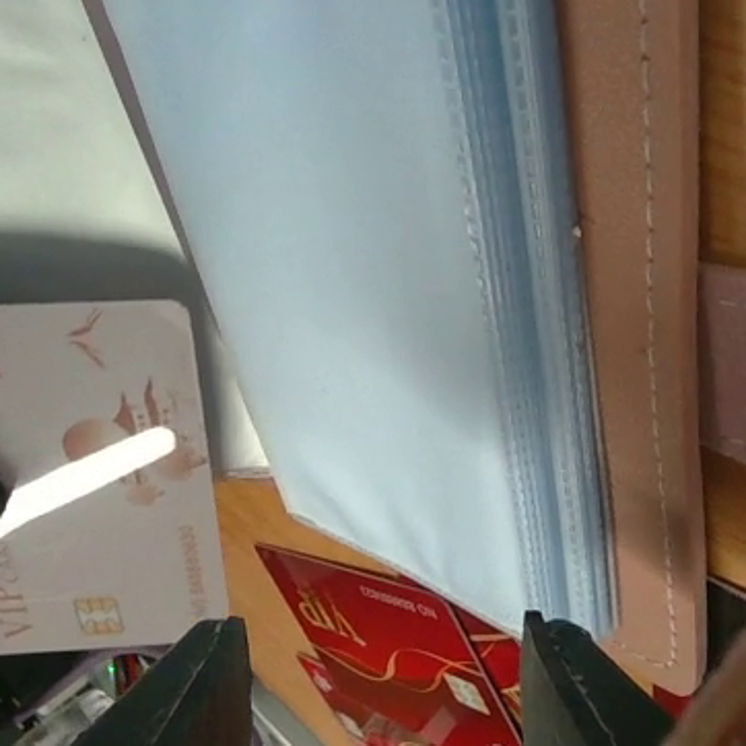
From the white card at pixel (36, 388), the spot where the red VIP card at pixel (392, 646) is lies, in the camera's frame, 61 millimetres to the right, 60 millimetres down and 49 millimetres forward.
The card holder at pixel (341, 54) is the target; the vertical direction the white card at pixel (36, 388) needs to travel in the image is up.
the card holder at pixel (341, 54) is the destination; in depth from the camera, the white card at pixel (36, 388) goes closer
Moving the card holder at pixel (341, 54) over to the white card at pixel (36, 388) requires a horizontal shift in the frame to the left.
